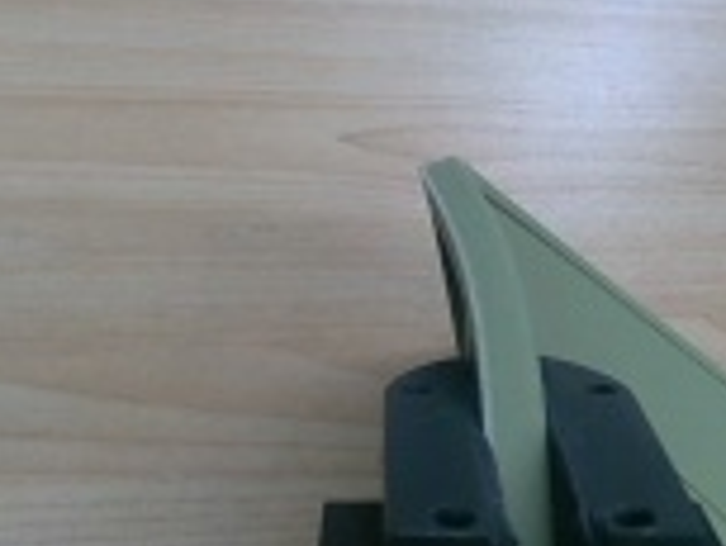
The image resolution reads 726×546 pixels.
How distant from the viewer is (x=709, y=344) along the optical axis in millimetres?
220

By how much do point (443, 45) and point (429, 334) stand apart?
0.090m

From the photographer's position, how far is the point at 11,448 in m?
0.170

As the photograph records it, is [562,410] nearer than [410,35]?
Yes

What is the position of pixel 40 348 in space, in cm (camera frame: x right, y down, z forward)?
(-5.7, 1.4, 18.3)

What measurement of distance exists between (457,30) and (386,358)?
4.17 inches

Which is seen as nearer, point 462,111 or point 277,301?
point 277,301

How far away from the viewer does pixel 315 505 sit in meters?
0.175

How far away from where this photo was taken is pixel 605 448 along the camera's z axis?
89 mm

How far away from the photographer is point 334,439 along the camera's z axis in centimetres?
18.4

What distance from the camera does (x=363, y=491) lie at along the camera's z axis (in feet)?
0.586

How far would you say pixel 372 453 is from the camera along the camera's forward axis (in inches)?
7.25

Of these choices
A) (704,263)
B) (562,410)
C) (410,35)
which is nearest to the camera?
(562,410)

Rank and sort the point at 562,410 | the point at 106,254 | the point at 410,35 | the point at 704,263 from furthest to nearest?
the point at 410,35, the point at 704,263, the point at 106,254, the point at 562,410

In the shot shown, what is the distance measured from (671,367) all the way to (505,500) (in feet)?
0.316

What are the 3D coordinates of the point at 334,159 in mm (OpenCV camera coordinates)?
(-6, -24, 228)

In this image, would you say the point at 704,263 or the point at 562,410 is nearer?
the point at 562,410

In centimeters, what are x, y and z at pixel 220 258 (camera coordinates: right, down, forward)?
(-2.8, -0.2, 20.4)

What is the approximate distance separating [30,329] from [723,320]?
145mm

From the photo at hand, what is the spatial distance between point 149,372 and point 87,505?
1.10 inches

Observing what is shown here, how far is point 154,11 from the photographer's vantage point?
0.803ft

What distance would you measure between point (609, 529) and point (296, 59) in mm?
187

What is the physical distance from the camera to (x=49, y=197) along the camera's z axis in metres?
0.204
